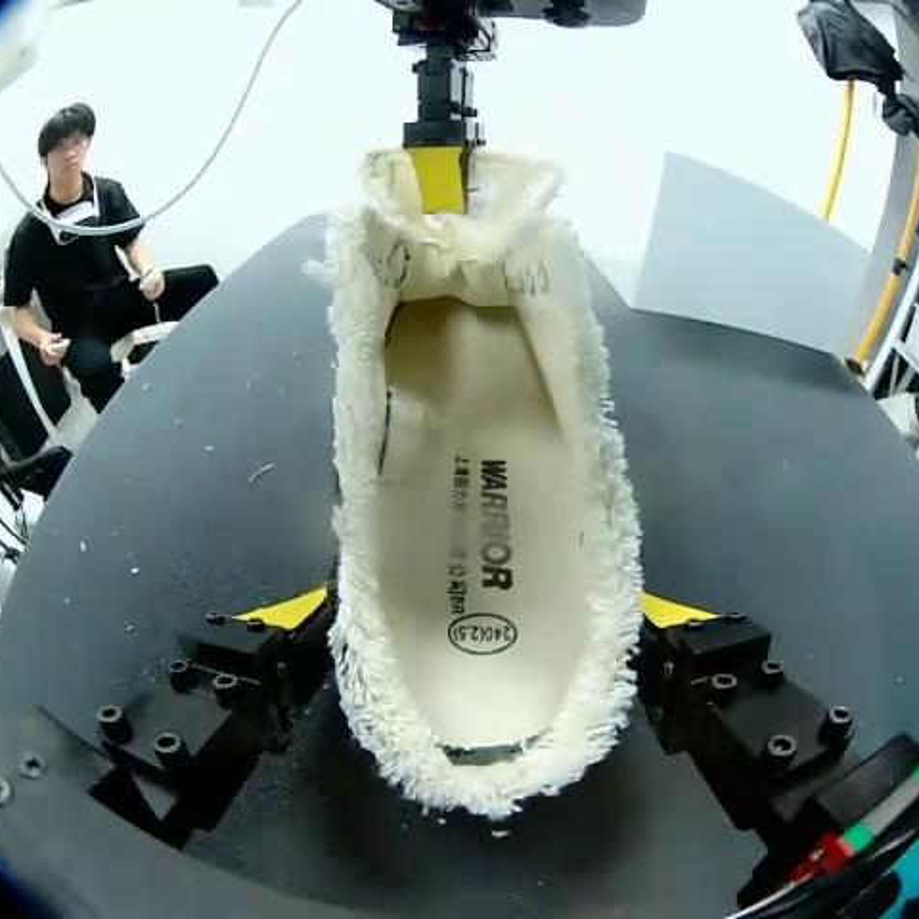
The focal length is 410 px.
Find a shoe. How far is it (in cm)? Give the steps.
Position in the image: (491, 579)
Opposite edges: (341, 488), (626, 476)
Size in the image = √((626 − 341)² + (488 − 476)²) = 285 px
Real size ≈ 7.0 cm
Depth = focal length × real size ÷ size in the image = 410 × 7.0 ÷ 285 = 10.1 cm
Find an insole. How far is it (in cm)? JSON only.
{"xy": [479, 489], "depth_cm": 12.7}
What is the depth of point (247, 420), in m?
0.178
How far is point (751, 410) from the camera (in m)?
0.218
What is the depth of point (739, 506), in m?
0.162
